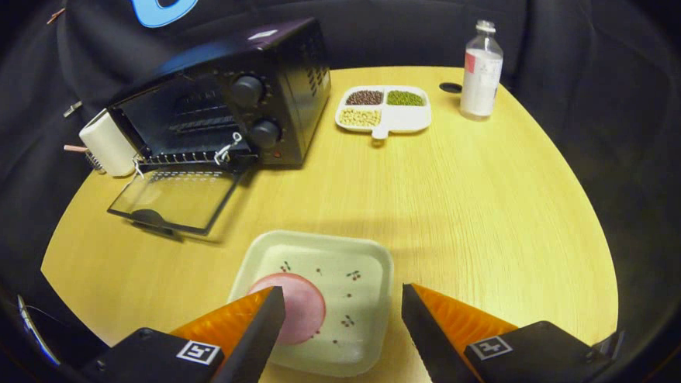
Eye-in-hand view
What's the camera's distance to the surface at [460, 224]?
25.5cm

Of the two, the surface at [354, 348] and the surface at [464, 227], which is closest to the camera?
the surface at [354, 348]

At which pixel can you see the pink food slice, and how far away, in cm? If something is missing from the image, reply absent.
[300, 304], 21.2cm

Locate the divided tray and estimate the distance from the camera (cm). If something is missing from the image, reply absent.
[409, 122], 37.1cm

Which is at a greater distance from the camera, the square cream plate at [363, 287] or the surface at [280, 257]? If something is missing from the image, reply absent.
the surface at [280, 257]

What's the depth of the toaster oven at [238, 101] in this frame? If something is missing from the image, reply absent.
24.3cm

